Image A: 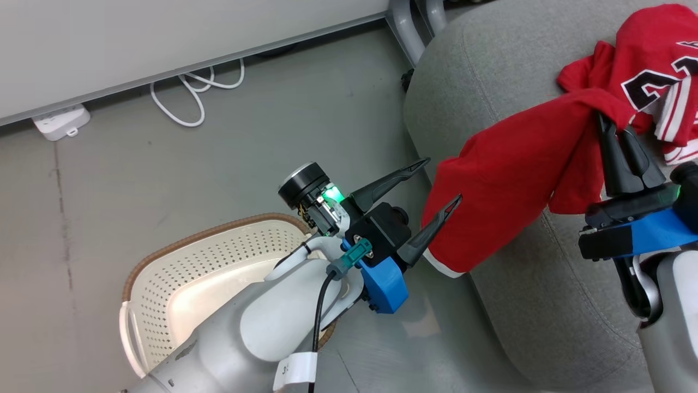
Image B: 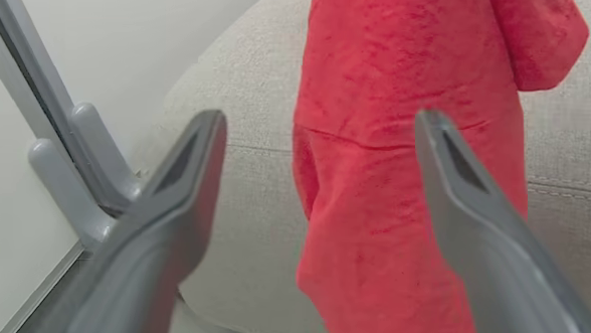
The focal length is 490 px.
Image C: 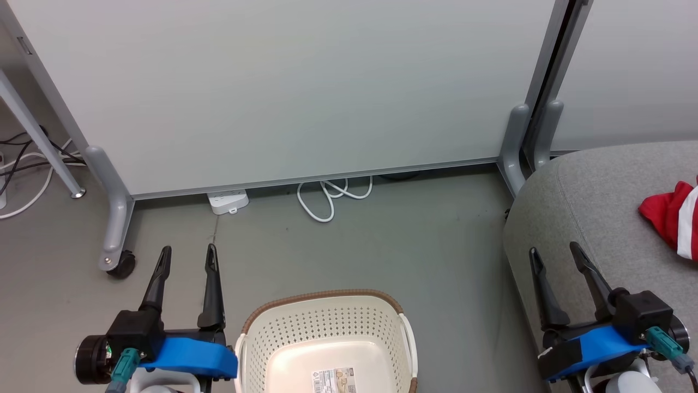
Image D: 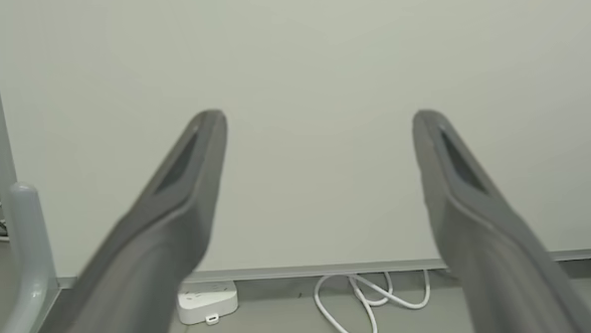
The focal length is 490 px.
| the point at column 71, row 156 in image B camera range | 29 inches |
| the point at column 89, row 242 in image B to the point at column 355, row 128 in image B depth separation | 22 inches |
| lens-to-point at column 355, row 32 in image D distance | 25 inches |
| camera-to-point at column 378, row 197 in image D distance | 30 inches |
